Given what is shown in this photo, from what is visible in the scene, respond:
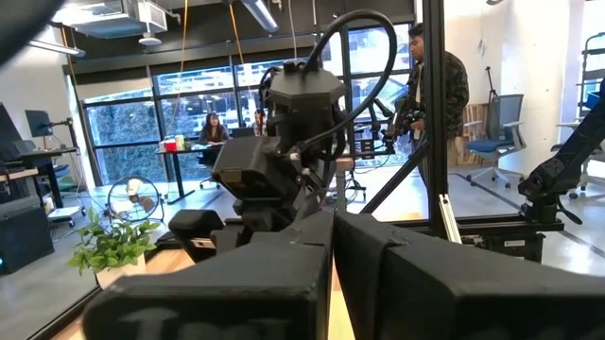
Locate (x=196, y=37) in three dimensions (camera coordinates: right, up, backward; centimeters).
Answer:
(-158.8, 199.0, -445.6)

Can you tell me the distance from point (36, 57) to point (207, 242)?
5.58 meters

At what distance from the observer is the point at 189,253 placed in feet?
0.96

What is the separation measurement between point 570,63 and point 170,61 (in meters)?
5.41

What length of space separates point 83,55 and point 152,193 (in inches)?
97.81

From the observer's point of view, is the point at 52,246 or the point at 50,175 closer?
the point at 52,246

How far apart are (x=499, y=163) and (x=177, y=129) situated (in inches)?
185.85

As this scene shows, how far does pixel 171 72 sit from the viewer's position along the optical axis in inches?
180.63

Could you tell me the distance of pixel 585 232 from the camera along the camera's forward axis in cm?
259.3

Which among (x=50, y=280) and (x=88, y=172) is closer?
(x=50, y=280)

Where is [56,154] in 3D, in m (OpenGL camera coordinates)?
(-3.172, 0.239, -3.866)

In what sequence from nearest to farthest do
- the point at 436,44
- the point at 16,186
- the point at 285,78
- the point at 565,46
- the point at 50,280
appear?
1. the point at 285,78
2. the point at 436,44
3. the point at 50,280
4. the point at 16,186
5. the point at 565,46

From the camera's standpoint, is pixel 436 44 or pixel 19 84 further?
pixel 19 84

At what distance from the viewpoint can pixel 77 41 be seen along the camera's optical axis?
4.60 m

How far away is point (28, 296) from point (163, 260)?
2519 millimetres

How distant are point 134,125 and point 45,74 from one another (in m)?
1.28

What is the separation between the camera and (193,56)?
451.0 cm

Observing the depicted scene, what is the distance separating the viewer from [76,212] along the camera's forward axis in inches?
155.37

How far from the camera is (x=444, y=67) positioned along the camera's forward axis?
0.68 meters

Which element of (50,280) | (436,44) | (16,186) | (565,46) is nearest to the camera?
(436,44)

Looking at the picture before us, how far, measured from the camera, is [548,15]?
12.240ft

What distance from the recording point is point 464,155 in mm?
4560

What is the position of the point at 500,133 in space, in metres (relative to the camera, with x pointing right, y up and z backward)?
(2.643, 0.533, -4.098)
